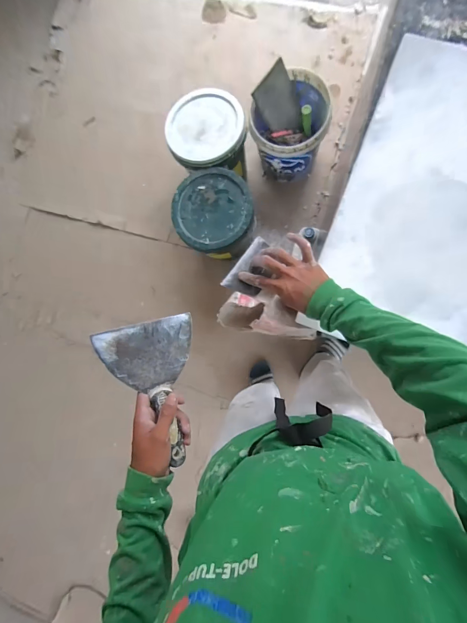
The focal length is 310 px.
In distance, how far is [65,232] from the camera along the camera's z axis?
1518mm

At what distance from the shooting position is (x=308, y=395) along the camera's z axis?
2.362ft

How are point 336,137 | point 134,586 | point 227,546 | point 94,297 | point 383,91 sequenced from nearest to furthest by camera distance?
point 227,546 → point 134,586 → point 383,91 → point 336,137 → point 94,297

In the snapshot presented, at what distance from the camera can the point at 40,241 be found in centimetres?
148.4

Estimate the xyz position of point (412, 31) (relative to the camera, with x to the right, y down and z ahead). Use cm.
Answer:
(35.0, -54.8, 60.8)

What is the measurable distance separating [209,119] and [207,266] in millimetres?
574

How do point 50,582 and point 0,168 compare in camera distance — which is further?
point 0,168

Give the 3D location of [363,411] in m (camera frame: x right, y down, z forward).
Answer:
(0.265, 0.204, 0.635)

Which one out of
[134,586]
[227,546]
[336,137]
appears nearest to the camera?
[227,546]

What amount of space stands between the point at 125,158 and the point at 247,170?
0.612 meters

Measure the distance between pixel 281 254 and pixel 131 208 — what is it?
1.226 m

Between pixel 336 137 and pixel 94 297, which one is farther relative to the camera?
pixel 94 297

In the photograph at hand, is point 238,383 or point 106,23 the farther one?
point 106,23

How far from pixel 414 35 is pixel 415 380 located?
0.671m

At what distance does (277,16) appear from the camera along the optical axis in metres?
1.453

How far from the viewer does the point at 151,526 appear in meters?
0.380

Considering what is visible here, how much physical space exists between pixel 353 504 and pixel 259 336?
1114 millimetres

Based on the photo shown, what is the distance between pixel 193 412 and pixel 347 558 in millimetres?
1235

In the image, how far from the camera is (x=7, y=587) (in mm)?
1447

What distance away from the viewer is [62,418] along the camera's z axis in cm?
178.3

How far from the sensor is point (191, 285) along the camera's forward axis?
4.785ft

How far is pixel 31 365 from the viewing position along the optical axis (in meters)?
1.714

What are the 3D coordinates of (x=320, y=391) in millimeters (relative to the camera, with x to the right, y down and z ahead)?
(205, 189, 734)
